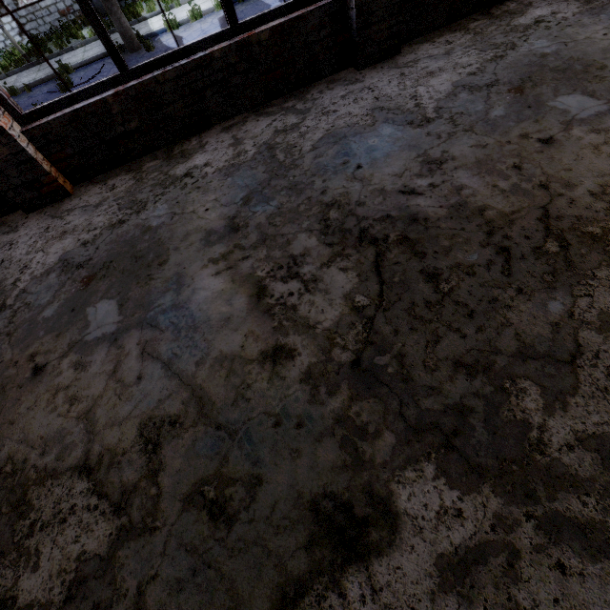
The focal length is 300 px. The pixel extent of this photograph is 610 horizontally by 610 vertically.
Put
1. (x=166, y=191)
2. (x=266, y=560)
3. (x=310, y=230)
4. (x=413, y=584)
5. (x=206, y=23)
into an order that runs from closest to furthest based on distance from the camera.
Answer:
(x=413, y=584) < (x=266, y=560) < (x=310, y=230) < (x=166, y=191) < (x=206, y=23)

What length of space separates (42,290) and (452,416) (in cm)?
359

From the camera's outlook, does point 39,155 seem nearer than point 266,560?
No

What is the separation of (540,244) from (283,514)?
7.48ft

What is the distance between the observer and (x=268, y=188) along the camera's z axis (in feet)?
9.83

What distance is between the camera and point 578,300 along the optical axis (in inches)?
70.4

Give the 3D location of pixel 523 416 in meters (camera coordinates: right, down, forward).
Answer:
(1.10, 0.56, 1.54)

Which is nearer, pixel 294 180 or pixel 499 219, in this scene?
pixel 499 219

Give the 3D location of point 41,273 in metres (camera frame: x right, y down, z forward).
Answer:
(-2.63, -0.32, 3.05)

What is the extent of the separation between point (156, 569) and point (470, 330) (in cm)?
211

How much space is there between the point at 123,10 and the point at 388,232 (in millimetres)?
20083

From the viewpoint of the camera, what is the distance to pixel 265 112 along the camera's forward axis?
12.6 feet

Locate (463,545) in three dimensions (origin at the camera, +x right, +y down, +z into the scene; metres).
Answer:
(0.69, 1.05, 1.33)

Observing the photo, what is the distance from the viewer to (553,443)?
1456 millimetres

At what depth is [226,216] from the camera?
2.90m

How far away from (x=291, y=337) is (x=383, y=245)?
1.00 meters

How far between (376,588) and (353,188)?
2.68 metres

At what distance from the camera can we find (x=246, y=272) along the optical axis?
2467 mm

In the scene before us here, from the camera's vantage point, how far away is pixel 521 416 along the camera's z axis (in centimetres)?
154

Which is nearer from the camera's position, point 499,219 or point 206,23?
point 499,219

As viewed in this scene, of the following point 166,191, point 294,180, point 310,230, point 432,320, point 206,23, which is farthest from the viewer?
point 206,23

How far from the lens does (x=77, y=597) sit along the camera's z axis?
1.53 meters

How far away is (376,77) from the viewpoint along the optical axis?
371 centimetres
